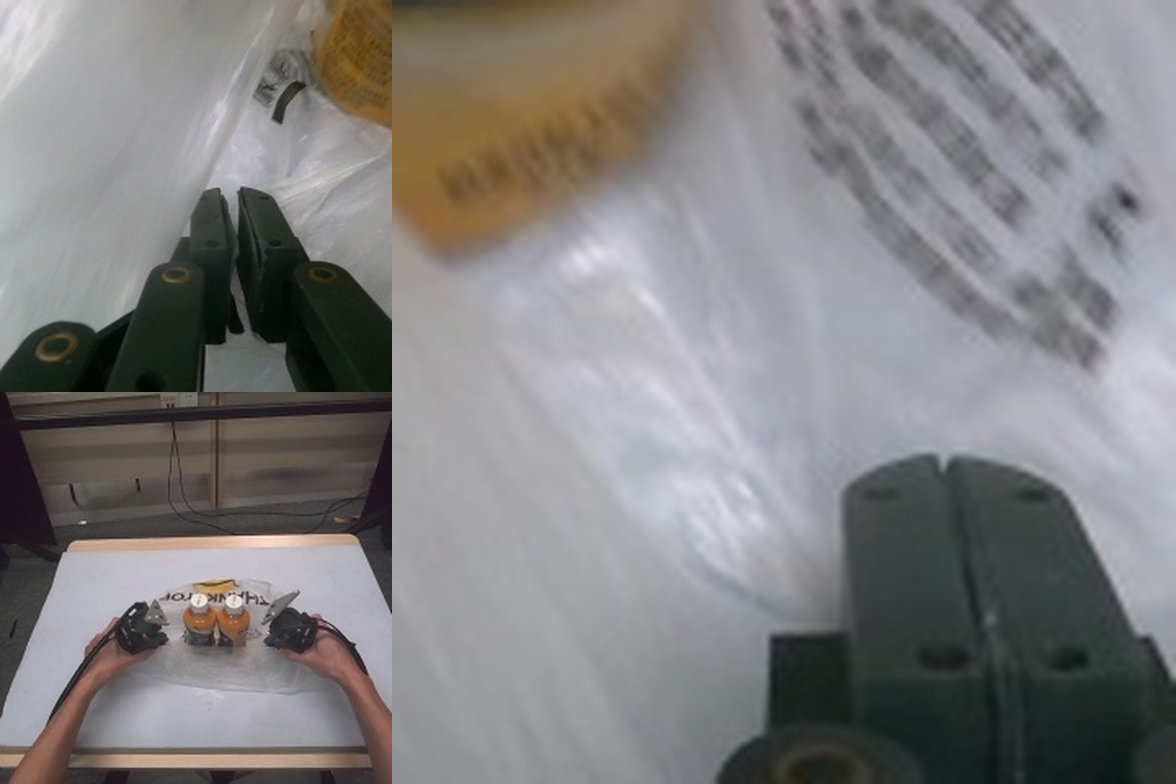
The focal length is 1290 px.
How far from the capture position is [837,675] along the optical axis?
0.09 metres

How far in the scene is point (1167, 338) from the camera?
0.467 feet

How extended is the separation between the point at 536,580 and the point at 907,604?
0.05 m

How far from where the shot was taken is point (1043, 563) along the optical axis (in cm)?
9.0

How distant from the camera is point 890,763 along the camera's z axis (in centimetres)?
7.1

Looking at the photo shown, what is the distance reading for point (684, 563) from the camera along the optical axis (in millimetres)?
117

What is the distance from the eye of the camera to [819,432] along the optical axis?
128 millimetres

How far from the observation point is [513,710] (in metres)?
0.13

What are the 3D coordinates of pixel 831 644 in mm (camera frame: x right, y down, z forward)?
(3, 18, 91)

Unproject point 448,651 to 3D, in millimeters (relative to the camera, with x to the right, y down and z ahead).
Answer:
(-34, 26, 130)

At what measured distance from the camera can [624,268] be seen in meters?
0.13

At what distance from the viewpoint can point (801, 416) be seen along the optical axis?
5.05 inches

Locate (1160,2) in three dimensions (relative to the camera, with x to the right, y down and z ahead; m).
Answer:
(0.043, -0.044, 0.147)
